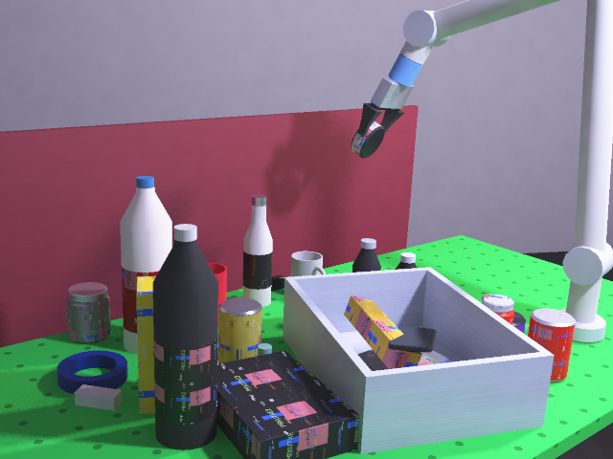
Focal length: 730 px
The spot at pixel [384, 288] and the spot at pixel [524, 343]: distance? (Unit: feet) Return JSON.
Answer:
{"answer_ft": 1.1}
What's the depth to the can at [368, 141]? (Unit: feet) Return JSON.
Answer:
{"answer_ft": 5.4}
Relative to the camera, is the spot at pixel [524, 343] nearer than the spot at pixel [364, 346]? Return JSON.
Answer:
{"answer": true}
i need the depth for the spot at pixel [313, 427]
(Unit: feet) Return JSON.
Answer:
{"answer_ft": 3.2}
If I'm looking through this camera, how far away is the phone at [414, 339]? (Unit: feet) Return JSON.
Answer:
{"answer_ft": 3.9}
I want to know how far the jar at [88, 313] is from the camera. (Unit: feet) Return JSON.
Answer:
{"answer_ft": 4.3}
